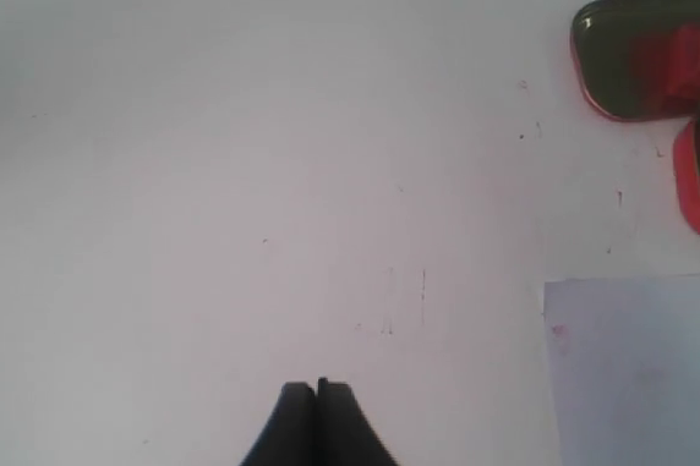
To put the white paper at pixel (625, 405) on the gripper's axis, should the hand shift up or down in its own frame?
down
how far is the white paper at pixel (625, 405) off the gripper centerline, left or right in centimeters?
17 to the right
